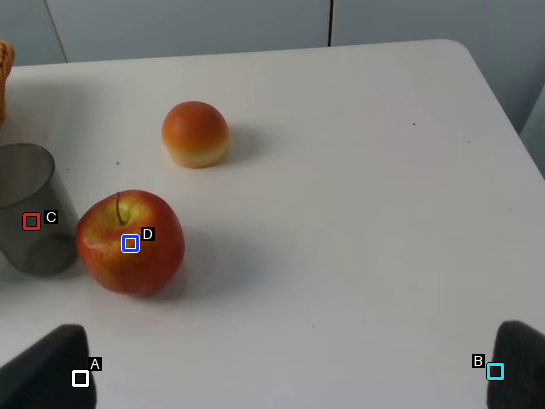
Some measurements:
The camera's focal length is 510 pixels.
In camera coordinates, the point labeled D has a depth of fifteen inches.
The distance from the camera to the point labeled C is fifteen inches.
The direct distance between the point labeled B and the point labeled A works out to four inches.
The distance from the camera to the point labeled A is five inches.
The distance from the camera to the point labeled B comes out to five inches.
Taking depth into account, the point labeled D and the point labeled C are three inches apart.
